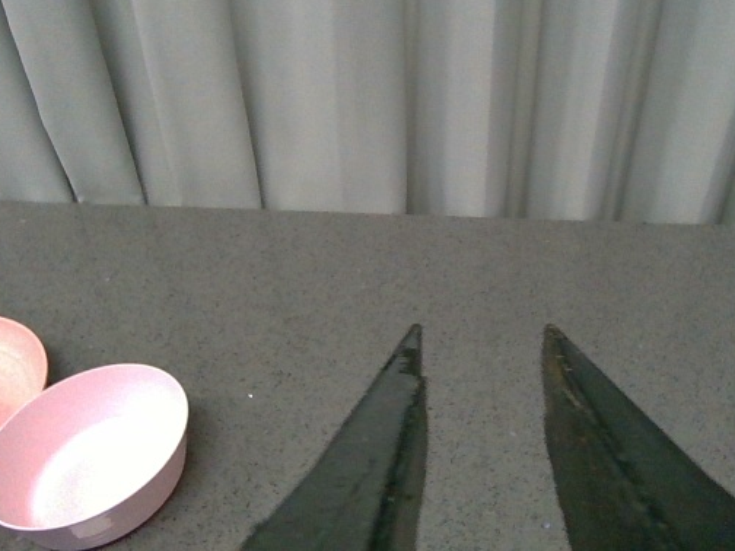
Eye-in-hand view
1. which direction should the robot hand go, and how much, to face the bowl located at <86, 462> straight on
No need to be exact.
left 24 cm, down 28 cm
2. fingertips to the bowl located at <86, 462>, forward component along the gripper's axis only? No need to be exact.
about 18 cm
